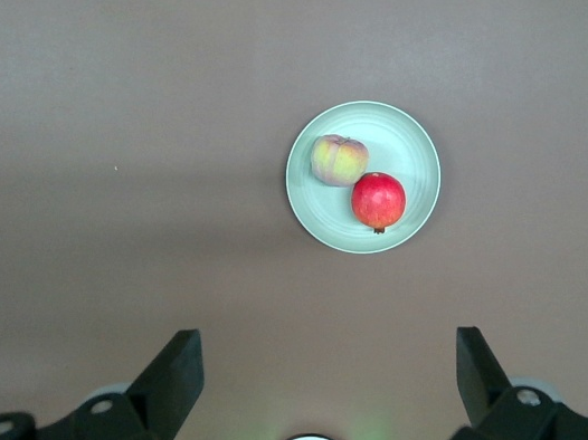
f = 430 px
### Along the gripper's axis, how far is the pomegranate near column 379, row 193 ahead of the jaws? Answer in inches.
16.7

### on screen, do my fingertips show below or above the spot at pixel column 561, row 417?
above

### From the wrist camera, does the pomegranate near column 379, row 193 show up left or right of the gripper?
right

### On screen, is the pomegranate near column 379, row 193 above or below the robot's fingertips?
above

